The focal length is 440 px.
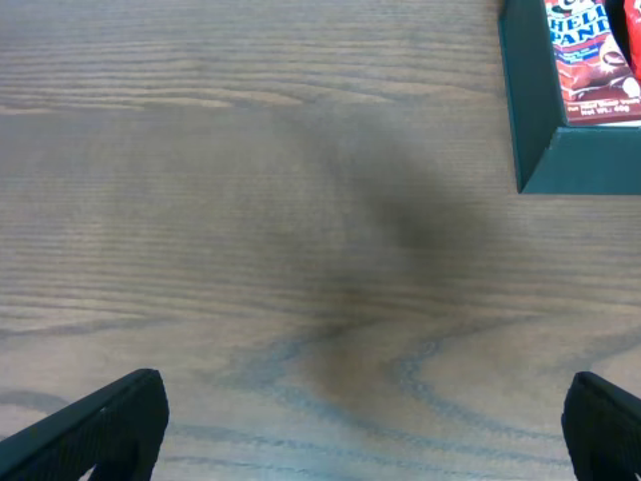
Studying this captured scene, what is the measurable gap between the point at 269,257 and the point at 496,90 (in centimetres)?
22.8

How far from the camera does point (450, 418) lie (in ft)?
0.85

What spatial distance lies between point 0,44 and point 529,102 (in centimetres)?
48.1

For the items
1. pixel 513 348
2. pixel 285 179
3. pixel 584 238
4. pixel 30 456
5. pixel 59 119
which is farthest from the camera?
pixel 59 119

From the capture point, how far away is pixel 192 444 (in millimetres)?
275

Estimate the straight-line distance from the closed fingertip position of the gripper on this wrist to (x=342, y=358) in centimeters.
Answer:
19.1

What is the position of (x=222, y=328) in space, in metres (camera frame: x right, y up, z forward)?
(-0.065, -0.059, 0.300)

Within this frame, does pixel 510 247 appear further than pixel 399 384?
Yes

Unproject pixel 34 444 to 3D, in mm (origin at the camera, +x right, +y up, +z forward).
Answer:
(-41, -30, 67)

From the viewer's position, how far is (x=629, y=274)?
10.79 inches

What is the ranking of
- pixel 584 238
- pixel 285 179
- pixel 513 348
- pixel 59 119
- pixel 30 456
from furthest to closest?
pixel 59 119 > pixel 285 179 > pixel 584 238 > pixel 513 348 > pixel 30 456

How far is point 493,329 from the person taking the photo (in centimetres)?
27.4

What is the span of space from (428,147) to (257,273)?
0.16 meters

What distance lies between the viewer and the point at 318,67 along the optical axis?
37.8 centimetres

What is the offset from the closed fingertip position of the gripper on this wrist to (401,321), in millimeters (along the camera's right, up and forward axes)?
(46, -20, 190)

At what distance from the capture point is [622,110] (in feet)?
0.86

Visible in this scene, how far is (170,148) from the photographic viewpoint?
364 millimetres

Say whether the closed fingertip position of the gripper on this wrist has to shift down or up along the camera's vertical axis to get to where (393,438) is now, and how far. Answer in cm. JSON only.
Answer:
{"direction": "down", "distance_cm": 8.6}

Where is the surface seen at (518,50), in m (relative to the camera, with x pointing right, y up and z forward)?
(0.153, 0.147, 0.319)

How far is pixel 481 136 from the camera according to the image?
33.0 centimetres

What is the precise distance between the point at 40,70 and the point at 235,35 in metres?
0.18

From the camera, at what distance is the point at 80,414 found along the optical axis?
0.07m

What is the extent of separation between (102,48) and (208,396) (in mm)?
335

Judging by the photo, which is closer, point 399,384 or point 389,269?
point 399,384

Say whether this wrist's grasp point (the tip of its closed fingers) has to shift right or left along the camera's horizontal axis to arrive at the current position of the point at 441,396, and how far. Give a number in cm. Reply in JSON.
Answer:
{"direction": "right", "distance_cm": 6.7}

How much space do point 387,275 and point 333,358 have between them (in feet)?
0.22

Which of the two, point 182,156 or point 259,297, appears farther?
point 182,156
